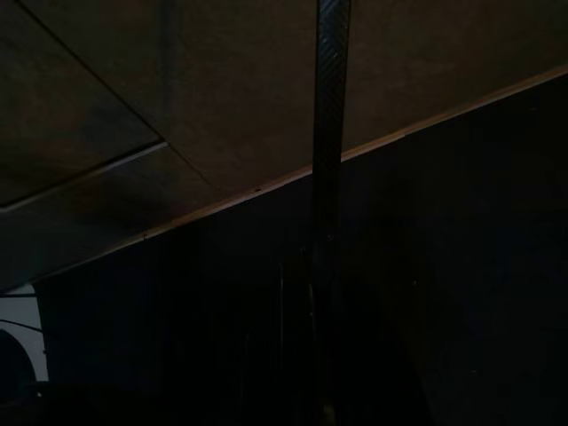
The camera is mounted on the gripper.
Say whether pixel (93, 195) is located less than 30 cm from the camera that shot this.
no

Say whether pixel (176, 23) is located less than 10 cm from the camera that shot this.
no

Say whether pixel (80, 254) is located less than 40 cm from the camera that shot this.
no

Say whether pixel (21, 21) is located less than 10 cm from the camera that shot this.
no

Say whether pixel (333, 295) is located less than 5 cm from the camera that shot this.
no

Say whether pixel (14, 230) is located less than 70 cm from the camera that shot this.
yes

